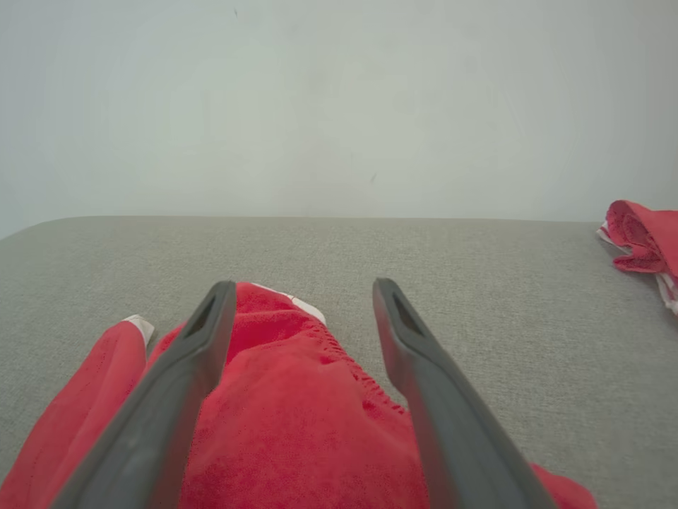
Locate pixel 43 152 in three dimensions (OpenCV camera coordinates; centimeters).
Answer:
(-62.1, -21.7, 68.8)

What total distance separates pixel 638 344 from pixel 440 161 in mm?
371

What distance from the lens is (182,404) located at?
67 mm

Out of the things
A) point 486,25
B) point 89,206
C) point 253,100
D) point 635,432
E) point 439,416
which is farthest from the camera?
point 89,206

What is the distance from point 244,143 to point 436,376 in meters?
0.58

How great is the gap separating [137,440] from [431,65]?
528 millimetres

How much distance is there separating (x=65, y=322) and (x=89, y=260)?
4.69 inches

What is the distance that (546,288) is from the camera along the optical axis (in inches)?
10.52

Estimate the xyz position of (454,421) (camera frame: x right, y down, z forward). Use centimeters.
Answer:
(2.2, 3.2, 6.4)

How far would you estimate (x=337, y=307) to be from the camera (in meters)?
0.26

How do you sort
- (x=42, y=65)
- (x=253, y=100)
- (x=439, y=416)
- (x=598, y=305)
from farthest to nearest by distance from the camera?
1. (x=42, y=65)
2. (x=253, y=100)
3. (x=598, y=305)
4. (x=439, y=416)

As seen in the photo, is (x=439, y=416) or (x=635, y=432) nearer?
(x=439, y=416)

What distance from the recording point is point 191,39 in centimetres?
52.6

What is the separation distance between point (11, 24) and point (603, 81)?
36.84 inches

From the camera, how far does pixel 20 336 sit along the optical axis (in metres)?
0.26

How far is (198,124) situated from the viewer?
0.58m

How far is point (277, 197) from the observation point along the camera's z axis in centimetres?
61.3

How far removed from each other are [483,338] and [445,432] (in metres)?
0.18

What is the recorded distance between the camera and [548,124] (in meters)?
0.48

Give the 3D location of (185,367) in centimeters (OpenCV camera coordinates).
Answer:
(-3.5, 2.6, 7.5)

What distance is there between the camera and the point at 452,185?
53.8cm

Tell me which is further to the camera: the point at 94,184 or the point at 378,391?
the point at 94,184

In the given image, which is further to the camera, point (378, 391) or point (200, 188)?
point (200, 188)
